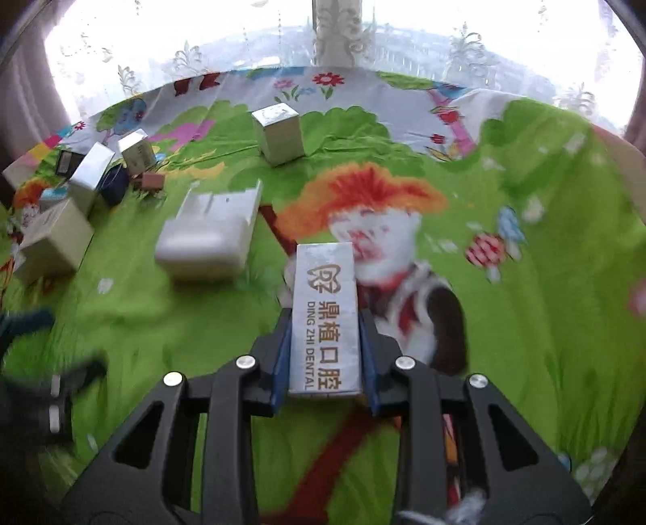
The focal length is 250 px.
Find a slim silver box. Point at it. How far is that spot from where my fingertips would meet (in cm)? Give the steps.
Where the fingertips would meet: pixel (327, 320), depth ≈ 12.9 cm
Slim silver box: pixel (326, 316), depth ≈ 10.8 cm
Ahead = object depth - fingertip depth = 10.8 - 12.9 = -2.1 cm
Right of the fingertips ≈ -0.1 cm
Down from the fingertips ≈ -0.8 cm
Distance = sqrt(ahead^2 + right^2 + down^2) = sqrt((-2.1)^2 + (-0.1)^2 + (-0.8)^2) = 2.2 cm
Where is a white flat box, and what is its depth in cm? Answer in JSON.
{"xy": [206, 238], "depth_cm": 13.2}
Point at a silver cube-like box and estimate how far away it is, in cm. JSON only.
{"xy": [279, 133], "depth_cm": 19.3}
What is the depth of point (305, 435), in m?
0.093
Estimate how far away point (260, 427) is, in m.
0.095
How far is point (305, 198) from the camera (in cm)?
18.5
